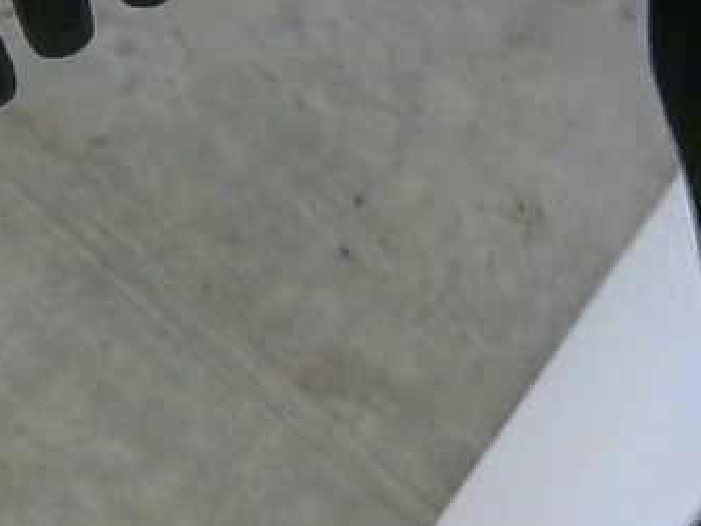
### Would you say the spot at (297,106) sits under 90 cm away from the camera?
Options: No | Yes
Yes

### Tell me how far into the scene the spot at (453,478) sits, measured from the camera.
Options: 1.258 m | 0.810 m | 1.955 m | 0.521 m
0.521 m

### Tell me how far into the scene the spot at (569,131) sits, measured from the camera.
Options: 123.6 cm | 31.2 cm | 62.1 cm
62.1 cm

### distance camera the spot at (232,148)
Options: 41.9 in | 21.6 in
21.6 in

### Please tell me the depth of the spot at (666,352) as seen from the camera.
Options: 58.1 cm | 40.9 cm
40.9 cm

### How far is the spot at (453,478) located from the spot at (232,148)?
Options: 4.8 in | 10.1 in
10.1 in

